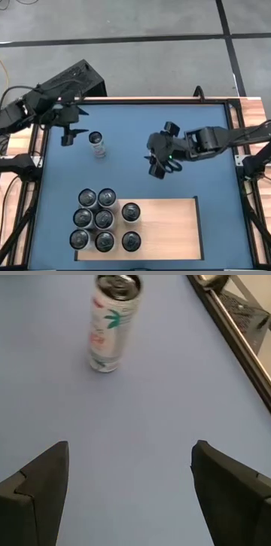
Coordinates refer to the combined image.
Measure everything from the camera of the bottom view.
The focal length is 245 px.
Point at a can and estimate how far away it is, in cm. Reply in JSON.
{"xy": [111, 321], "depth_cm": 30.4}
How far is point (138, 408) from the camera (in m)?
0.412
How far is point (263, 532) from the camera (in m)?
0.061
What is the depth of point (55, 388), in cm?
41.1
